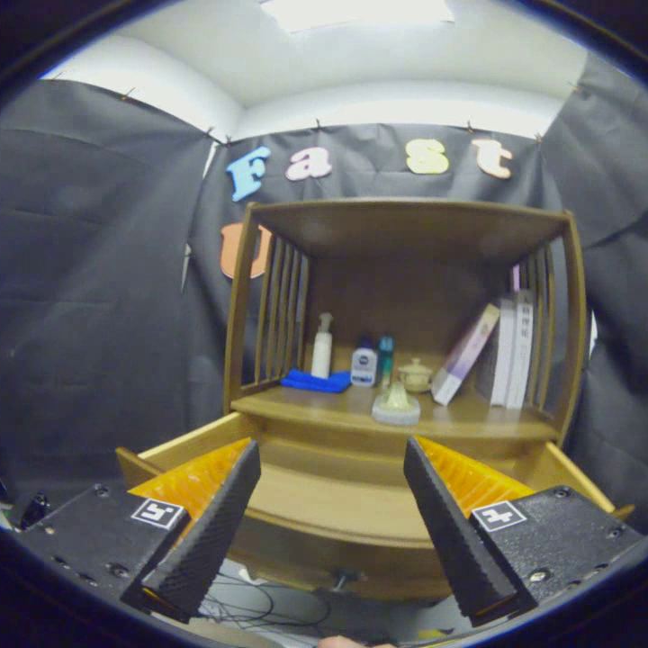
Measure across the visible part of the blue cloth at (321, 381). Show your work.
Real size ≈ 15.0 cm
Opposite edges: (282, 380), (349, 382)
Apparent size = √((349 − 282)² + (382 − 380)²) = 67 px
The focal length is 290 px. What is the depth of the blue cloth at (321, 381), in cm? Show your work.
Distance = focal length × real size ÷ apparent size = 290 × 15.0 ÷ 67 = 64.9 cm
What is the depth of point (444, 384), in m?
0.535
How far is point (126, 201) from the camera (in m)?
0.862
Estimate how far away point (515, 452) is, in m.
0.395
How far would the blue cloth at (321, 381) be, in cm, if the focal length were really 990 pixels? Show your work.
Distance = focal length × real size ÷ apparent size = 990 × 15.0 ÷ 67 = 221.6 cm
